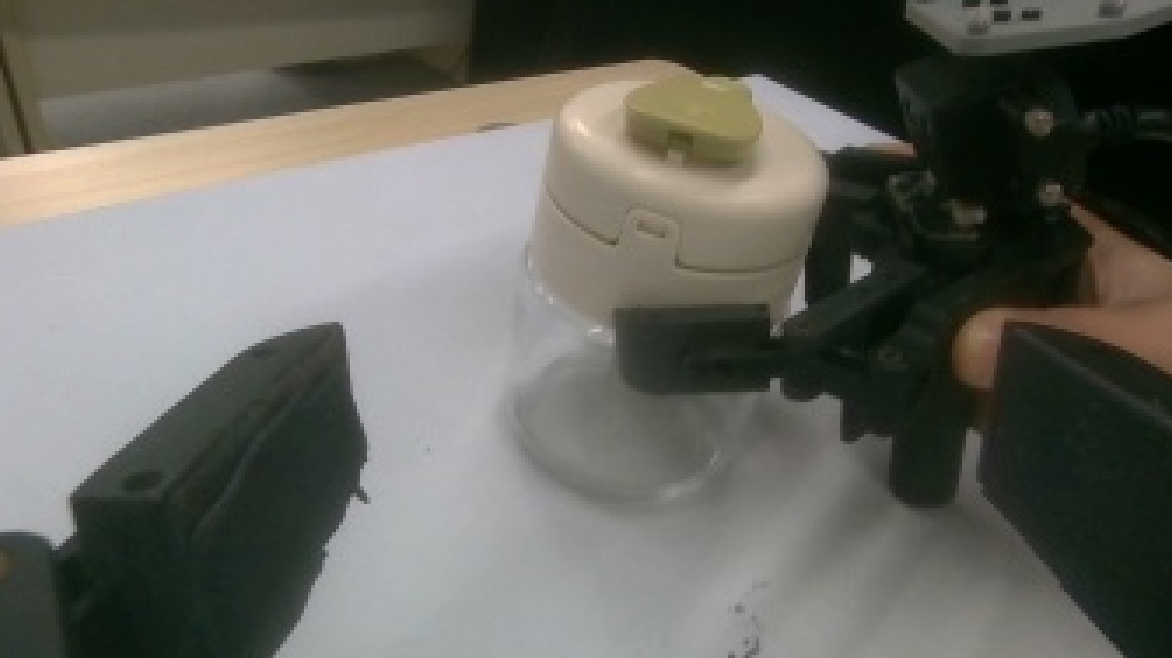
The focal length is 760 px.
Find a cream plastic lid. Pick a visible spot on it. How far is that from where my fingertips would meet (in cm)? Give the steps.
Where the fingertips would meet: pixel (659, 362), depth ≈ 11.4 cm
Cream plastic lid: pixel (683, 176), depth ≈ 18.6 cm
Ahead = object depth − fingertip depth = 18.6 − 11.4 = 7.2 cm
Right of the fingertips ≈ 1.2 cm
Down from the fingertips ≈ -4.1 cm
Total distance = √(ahead² + right² + down²) = √(7.2² + 1.2² + (-4.1)²) = 8.4 cm
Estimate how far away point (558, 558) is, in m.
0.229
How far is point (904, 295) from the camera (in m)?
0.197
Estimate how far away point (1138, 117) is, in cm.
17.8
